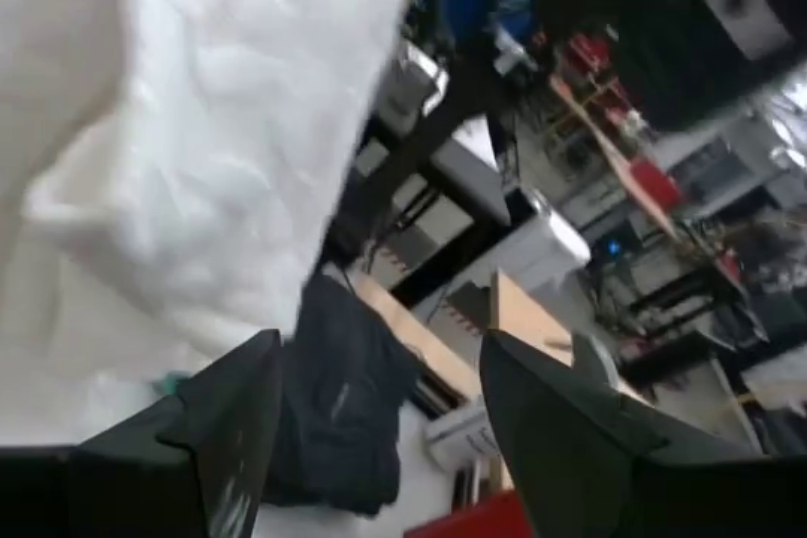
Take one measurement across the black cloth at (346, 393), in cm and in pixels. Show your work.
Physical size ~ 23.2 cm
Opposite edges: (326, 504), (363, 303)
Apparent size = sqrt((363 - 326)**2 + (504 - 303)**2) = 204 px
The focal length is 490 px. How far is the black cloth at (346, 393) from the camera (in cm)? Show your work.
Distance = focal length * physical size / apparent size = 490 * 23.2 / 204 = 55.7 cm
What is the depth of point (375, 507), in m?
0.476
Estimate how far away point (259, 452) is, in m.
0.086
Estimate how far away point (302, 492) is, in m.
0.451
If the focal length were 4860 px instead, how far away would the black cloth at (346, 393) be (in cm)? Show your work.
Distance = focal length * physical size / apparent size = 4860 * 23.2 / 204 = 552.7 cm
